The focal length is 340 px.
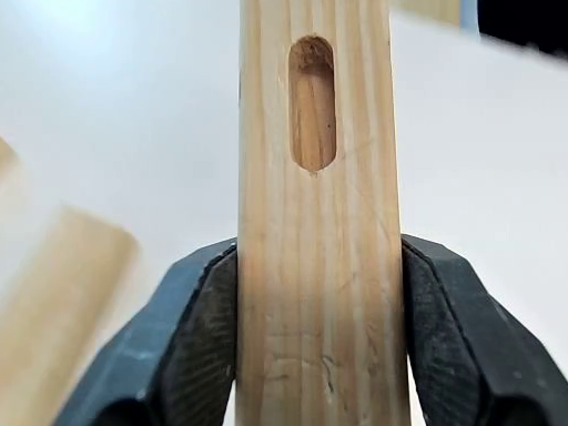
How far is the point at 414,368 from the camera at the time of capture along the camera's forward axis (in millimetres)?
75

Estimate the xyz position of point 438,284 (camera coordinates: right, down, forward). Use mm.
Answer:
(31, 14, 65)

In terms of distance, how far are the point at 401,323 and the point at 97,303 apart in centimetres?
17.8

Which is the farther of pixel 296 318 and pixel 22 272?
pixel 22 272

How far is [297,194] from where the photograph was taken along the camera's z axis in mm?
88

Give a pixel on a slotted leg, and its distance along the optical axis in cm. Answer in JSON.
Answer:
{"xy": [321, 178], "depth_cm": 8.9}

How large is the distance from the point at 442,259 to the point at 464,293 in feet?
0.04

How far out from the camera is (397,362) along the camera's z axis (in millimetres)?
75

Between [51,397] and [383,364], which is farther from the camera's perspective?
[51,397]

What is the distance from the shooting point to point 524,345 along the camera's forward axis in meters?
0.05

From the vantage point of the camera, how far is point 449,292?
0.06 m

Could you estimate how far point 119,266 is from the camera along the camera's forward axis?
20.9 centimetres

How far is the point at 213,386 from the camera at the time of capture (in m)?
0.07

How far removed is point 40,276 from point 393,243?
20.6 cm

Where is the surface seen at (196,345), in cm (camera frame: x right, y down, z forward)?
(-1.6, 2.5, 6.4)

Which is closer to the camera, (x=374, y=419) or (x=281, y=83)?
(x=374, y=419)

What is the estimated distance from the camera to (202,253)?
84 millimetres

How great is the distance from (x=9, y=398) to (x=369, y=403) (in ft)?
0.59
